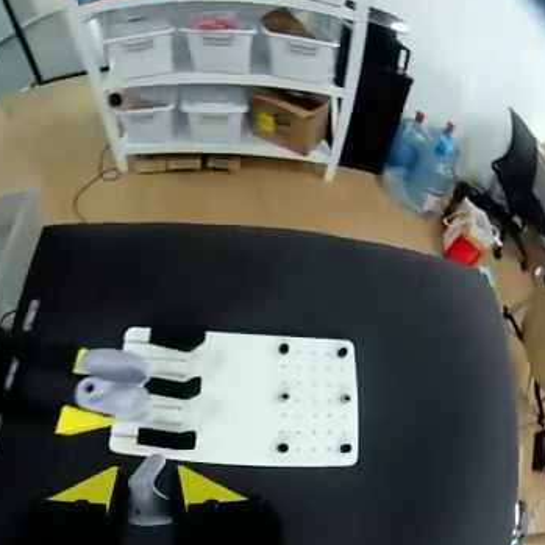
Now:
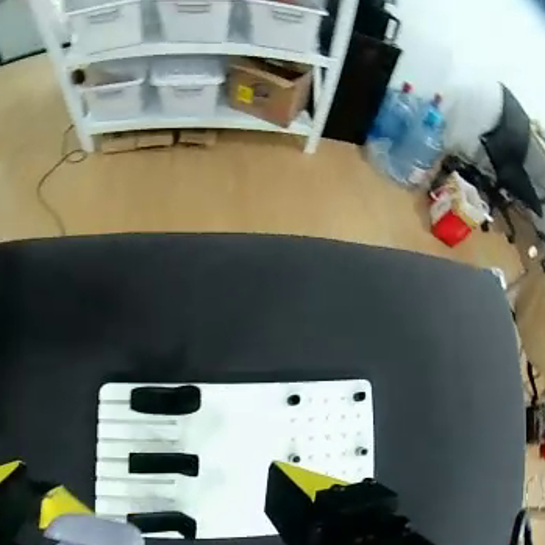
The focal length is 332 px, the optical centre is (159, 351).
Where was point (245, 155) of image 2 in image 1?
[268, 181]
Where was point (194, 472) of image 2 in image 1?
[197, 391]
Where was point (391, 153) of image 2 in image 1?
[405, 181]
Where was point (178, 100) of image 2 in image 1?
[206, 127]
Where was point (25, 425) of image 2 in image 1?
hidden
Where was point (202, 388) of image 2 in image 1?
[208, 332]
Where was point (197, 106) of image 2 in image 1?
[223, 133]
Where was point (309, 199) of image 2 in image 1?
[326, 223]
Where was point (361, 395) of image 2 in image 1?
[344, 351]
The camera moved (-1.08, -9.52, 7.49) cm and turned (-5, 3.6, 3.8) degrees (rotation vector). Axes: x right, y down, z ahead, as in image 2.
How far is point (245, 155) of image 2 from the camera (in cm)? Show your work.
Same point in image 1: (268, 181)
Lens distortion: too large to triangulate
Depth ≈ 135.6 cm
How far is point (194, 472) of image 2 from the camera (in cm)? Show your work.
Same point in image 1: (197, 391)
Lens distortion: too large to triangulate
Depth ≈ 28.0 cm
